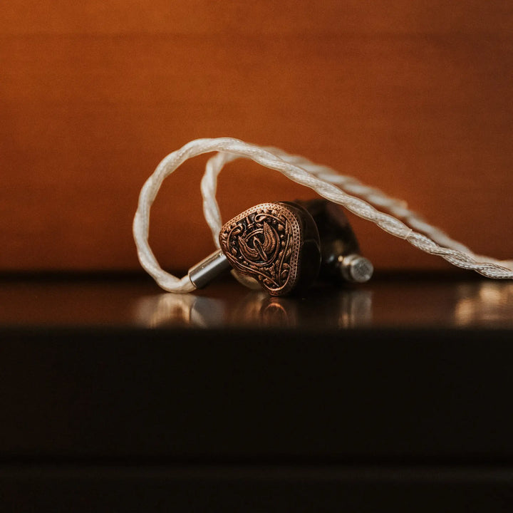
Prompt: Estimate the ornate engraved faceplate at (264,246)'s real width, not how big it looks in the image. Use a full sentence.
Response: A gripper closing on the ornate engraved faceplate at (264,246) needs an opening of about 0.7 inches.

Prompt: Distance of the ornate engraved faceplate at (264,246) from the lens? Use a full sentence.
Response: Looking through the camera, the ornate engraved faceplate at (264,246) is about 7.7 inches away.

